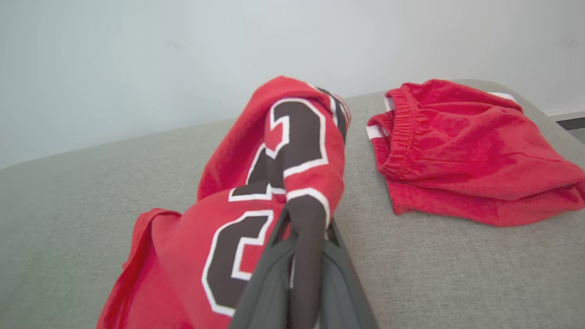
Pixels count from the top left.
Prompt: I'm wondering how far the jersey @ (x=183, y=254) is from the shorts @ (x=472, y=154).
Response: 21.8 centimeters

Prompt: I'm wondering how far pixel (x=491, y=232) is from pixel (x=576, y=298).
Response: 6.3 centimeters

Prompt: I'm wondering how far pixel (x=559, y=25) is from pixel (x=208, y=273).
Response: 82.3 centimeters

